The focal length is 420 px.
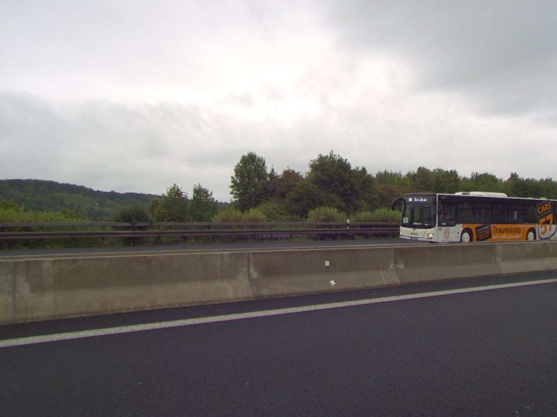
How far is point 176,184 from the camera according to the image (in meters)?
56.9

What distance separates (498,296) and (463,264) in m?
2.86

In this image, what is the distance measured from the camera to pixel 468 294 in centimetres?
793

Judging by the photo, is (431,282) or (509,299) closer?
(509,299)

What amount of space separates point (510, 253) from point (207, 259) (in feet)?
28.2

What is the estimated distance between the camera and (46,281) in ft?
19.8

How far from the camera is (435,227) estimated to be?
23077mm

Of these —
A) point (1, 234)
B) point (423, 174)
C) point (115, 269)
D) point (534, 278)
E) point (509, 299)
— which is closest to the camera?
point (115, 269)

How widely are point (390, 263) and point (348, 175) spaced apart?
1982 inches

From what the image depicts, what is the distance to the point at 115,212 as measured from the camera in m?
22.5

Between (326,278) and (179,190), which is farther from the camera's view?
(179,190)

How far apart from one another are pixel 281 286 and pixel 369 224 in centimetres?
2289

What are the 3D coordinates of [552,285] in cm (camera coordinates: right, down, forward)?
(585, 158, 891)

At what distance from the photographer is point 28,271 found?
19.6ft

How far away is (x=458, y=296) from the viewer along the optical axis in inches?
296

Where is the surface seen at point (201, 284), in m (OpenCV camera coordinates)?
(-1.28, 1.21, 7.09)

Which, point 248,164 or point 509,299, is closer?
point 509,299

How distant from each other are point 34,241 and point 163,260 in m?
16.1

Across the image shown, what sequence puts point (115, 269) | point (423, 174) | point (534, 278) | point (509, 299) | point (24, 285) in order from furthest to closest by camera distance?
1. point (423, 174)
2. point (534, 278)
3. point (509, 299)
4. point (115, 269)
5. point (24, 285)

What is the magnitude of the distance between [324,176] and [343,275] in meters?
50.2

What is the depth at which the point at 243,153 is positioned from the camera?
62.6 meters

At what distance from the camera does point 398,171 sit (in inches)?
3034

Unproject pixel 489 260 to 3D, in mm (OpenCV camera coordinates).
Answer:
(5465, 1294, 10847)
